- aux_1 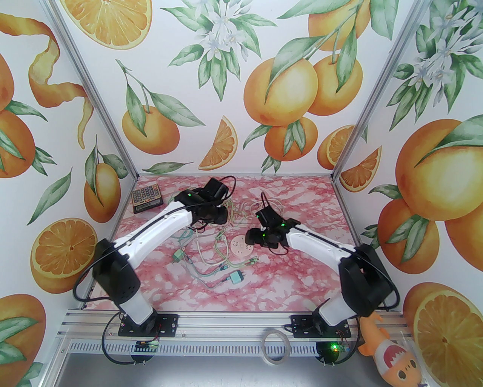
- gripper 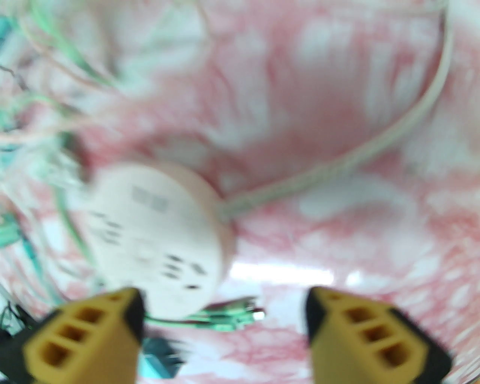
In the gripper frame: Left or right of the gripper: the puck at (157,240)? left
